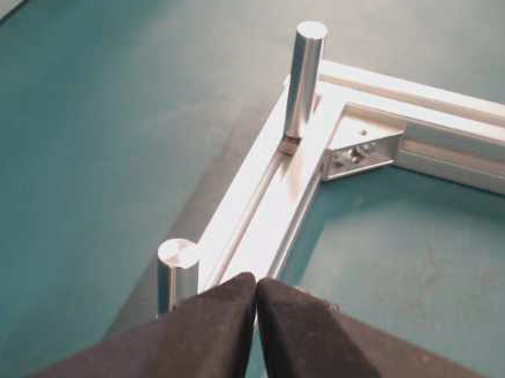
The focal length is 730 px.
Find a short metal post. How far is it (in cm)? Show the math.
Pixel: (176, 252)
Opposite edges: (157, 276), (197, 276)
Size in the image = 197 − 157 = 40 px
Actual size ≈ 1.2 cm
Distance from the camera = focal length × actual size ÷ size in the image = 730 × 1.2 ÷ 40 = 21.9 cm
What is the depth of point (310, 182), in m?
0.327
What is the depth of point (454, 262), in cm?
32.4
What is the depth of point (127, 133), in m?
0.375
